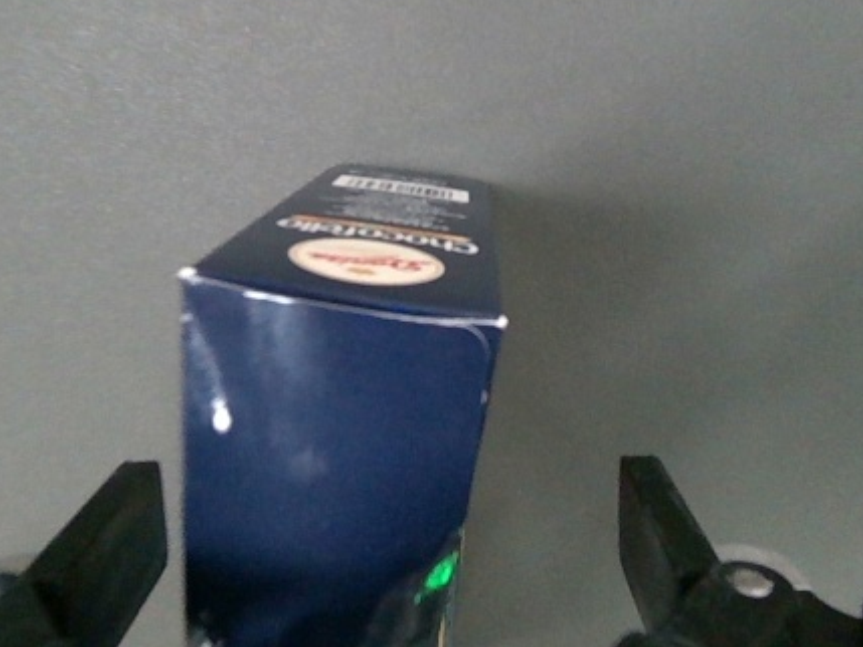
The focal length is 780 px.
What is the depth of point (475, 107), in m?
0.229
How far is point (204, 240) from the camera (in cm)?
23.6
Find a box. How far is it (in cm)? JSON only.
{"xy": [344, 324], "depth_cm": 9.8}
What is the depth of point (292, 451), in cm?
10.2
